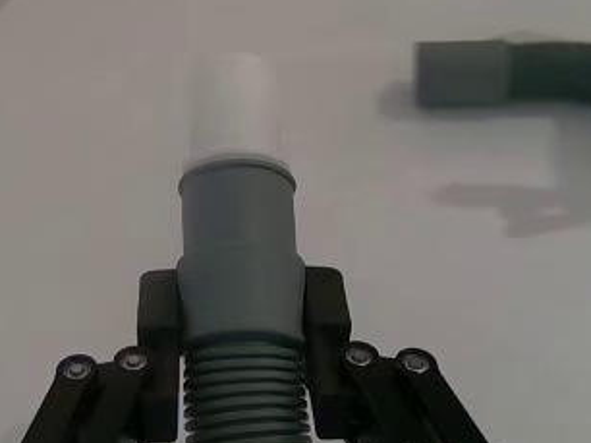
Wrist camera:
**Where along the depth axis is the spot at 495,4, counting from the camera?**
about 38.1 cm

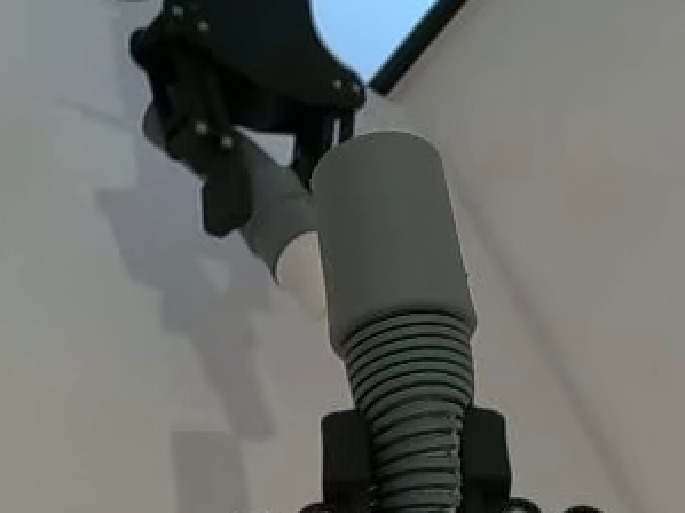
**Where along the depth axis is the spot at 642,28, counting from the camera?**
about 74.0 cm

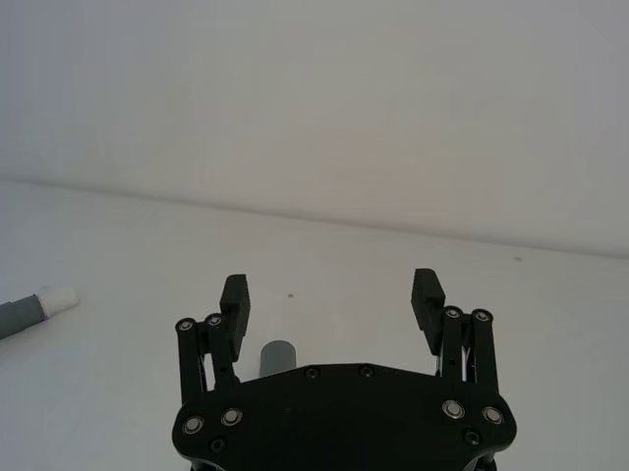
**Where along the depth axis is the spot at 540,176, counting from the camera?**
about 42.8 cm

